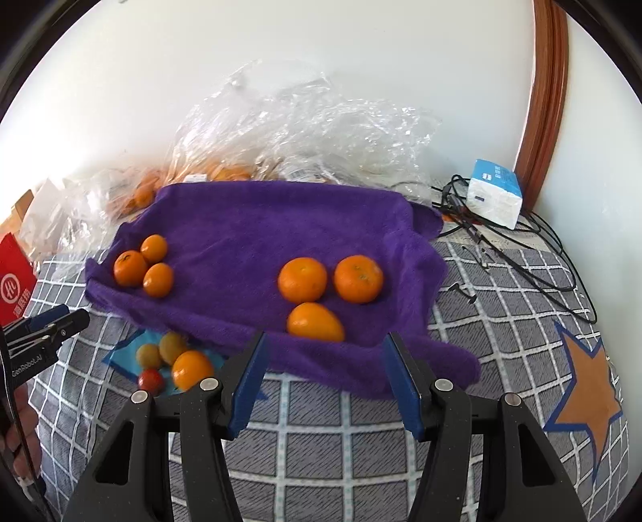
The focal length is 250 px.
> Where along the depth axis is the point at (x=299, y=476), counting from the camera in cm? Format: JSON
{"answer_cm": 11.9}
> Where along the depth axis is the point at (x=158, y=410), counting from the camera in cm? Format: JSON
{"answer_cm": 6.0}
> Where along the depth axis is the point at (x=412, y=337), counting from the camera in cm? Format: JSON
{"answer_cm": 14.7}
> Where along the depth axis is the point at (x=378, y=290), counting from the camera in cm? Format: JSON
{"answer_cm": 19.7}
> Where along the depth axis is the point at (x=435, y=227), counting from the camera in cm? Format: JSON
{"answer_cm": 27.6}
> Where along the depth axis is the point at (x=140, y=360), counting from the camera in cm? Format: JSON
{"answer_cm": 15.2}
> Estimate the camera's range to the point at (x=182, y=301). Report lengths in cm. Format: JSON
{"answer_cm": 20.8}
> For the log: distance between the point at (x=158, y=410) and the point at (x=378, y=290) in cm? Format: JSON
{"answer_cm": 17.2}
